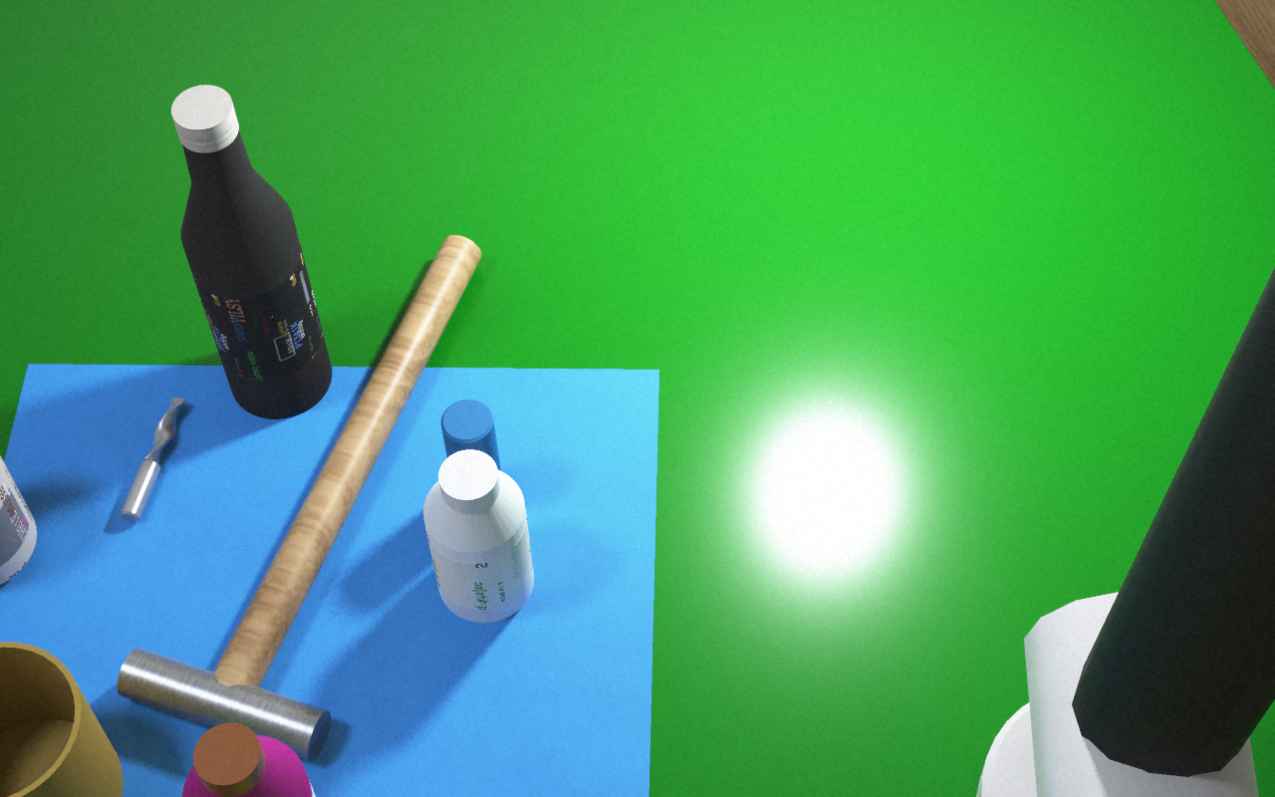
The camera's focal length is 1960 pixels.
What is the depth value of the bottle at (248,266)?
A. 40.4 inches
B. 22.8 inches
A
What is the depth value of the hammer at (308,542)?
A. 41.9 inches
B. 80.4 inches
A
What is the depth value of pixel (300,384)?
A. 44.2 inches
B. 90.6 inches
A
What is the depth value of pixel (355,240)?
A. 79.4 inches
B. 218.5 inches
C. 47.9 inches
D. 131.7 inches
C
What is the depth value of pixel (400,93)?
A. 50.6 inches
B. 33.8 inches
A
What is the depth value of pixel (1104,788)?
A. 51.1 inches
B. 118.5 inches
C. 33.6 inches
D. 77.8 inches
C
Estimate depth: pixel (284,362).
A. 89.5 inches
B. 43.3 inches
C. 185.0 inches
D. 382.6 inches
B
